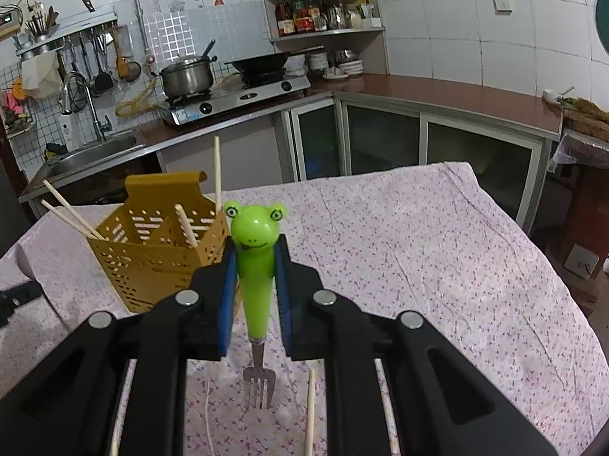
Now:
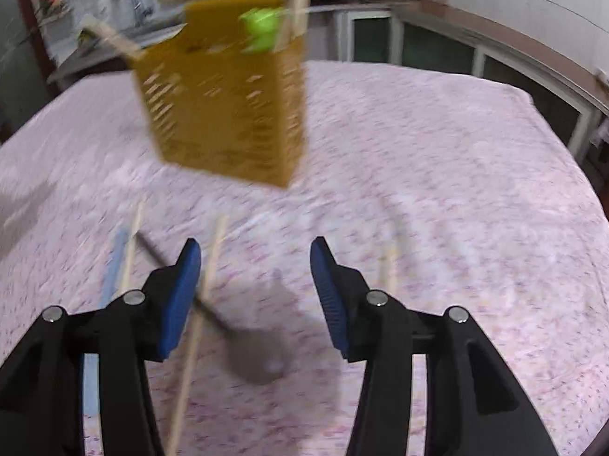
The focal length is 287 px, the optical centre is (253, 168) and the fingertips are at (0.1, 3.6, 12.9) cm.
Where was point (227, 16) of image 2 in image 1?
[157, 196]
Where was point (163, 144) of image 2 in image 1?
[127, 299]
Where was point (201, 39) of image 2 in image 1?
[141, 212]
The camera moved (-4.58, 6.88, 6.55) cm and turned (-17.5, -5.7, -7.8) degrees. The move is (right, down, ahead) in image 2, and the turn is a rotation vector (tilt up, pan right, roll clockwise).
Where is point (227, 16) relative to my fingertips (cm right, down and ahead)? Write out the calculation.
In image 1: (157, 196)
Lens distortion: too large to triangulate
Estimated depth ≈ 25.8 cm
Right of the camera ≈ -2.7 cm
Down from the camera ≈ -15.2 cm
Offset = (right, down, depth) − fingertips = (-2.7, -15.2, 25.8) − (0.1, 3.6, 12.9) = (-2.8, -18.8, 12.9) cm
Between the fingers? no
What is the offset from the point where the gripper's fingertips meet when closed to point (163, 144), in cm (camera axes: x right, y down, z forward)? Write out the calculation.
In image 1: (127, 299)
Lens distortion: too large to triangulate
Estimated depth ≈ 30.0 cm
Right of the camera ≈ -9.8 cm
Down from the camera ≈ -2.7 cm
Offset = (right, down, depth) − fingertips = (-9.8, -2.7, 30.0) − (0.1, 3.6, 12.9) = (-9.9, -6.3, 17.1) cm
Between the fingers? no
